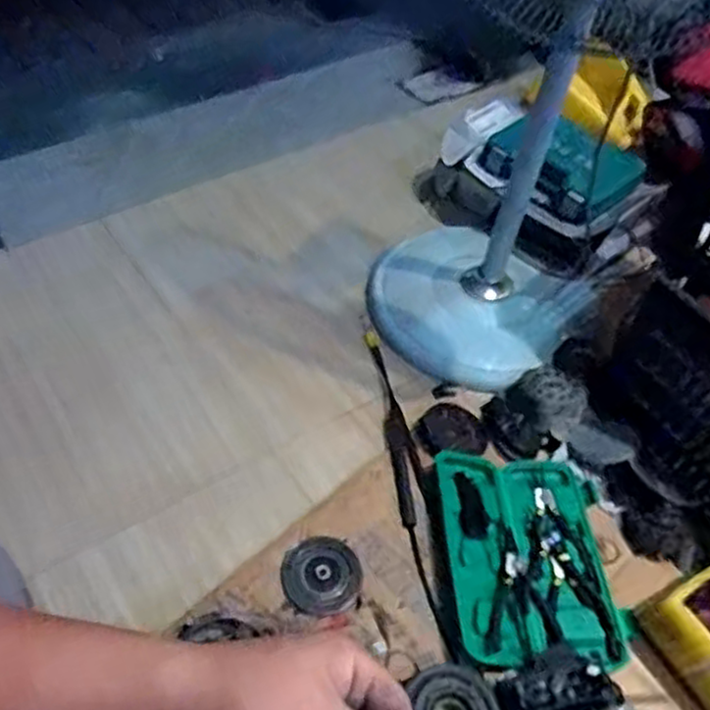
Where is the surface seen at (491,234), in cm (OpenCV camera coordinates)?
(23.3, -20.9, 128.9)

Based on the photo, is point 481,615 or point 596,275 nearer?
point 481,615

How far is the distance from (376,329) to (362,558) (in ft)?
1.376

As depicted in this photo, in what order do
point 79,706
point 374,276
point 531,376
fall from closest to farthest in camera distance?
point 79,706 < point 531,376 < point 374,276

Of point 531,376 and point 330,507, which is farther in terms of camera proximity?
point 531,376

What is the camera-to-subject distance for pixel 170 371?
1200 mm

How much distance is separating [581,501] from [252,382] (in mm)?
522

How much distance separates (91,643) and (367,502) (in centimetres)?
70.8

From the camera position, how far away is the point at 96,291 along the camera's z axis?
1.291 meters

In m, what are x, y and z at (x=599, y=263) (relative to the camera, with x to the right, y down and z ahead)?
(0.453, -0.173, 1.423)

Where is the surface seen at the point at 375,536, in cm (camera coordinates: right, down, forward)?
(2.5, 25.1, 101.4)

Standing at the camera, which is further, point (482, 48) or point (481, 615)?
point (482, 48)

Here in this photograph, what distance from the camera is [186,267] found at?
1.325 meters

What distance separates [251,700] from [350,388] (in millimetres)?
861

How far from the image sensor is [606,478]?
1110 millimetres

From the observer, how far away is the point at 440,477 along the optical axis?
1.075 m

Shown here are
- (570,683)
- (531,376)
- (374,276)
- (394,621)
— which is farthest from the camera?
(374,276)

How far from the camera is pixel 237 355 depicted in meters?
1.219

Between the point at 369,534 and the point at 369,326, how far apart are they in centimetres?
39.5

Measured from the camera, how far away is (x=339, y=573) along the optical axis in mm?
962

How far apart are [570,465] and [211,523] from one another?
53.4 centimetres

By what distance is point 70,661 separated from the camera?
1.167 feet

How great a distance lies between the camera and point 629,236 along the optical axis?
1453 millimetres
